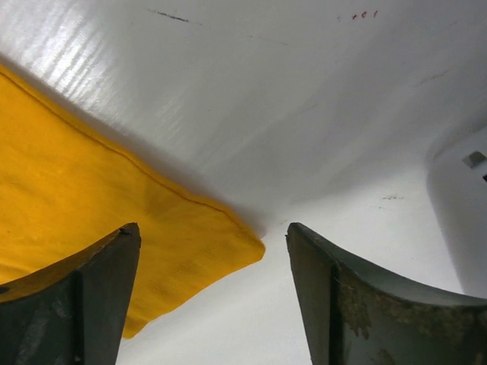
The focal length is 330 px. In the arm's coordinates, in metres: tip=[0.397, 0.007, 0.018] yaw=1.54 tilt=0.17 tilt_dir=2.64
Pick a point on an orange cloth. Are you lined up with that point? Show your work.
Orange cloth: at (13, 185)
Going straight down, the gripper lands at: (210, 204)
Offset right in the image ≈ -0.087 m
Offset up in the image ≈ 0.018 m
Image right, in the arm's axes = (cos(yaw), sin(yaw)) = (cos(1.54), sin(1.54)) = (0.031, 1.000)
Image up, in the arm's axes = (-sin(yaw), cos(yaw)) = (-1.000, 0.031)
Move = offset right × image right + offset up × image up = -0.087 × (0.031, 1.000) + 0.018 × (-1.000, 0.031) = (-0.021, -0.086) m
Target = tip + move = (0.397, 0.007) + (-0.021, -0.086) = (0.376, -0.079) m
Length of the move = √((-0.021)² + (-0.086)²) = 0.089 m
Lined up (within 0.02 m)? 0.089 ≥ 0.02, so no
